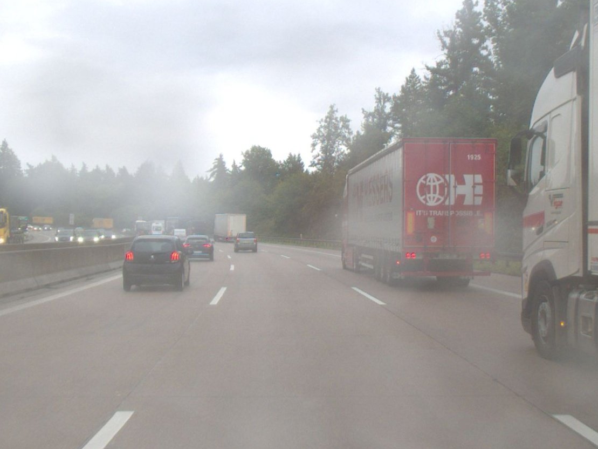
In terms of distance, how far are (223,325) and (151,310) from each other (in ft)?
10.7

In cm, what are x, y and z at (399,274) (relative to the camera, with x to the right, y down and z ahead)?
(260, 124, 2245)

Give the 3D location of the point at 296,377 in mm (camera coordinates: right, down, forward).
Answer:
(-23, 1581, 9427)

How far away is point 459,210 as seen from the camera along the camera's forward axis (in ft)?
73.1

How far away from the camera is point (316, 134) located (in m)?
22.5

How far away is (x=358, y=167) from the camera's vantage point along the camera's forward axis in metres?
22.4

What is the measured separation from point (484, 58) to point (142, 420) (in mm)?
17030

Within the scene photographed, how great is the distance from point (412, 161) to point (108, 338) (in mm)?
11446

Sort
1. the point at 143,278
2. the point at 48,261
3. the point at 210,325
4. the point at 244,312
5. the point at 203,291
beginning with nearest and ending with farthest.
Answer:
the point at 210,325 → the point at 244,312 → the point at 143,278 → the point at 203,291 → the point at 48,261

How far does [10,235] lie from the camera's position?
7181cm

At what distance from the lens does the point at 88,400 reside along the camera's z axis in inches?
321

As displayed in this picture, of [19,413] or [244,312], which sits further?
[244,312]

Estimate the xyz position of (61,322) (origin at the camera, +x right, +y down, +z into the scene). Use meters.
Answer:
(-4.18, 1.65, 15.38)

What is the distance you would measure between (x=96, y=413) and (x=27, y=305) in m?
12.0

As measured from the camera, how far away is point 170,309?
1778 cm

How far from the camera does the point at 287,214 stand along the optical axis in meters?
22.5

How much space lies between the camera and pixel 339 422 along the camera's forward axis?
7222mm

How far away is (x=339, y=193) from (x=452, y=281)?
3601 millimetres

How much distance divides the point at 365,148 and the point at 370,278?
3171mm

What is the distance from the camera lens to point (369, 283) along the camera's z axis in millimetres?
22491

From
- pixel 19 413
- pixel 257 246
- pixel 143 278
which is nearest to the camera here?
pixel 19 413

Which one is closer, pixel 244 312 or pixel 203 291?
pixel 244 312

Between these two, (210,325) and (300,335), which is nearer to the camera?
(300,335)
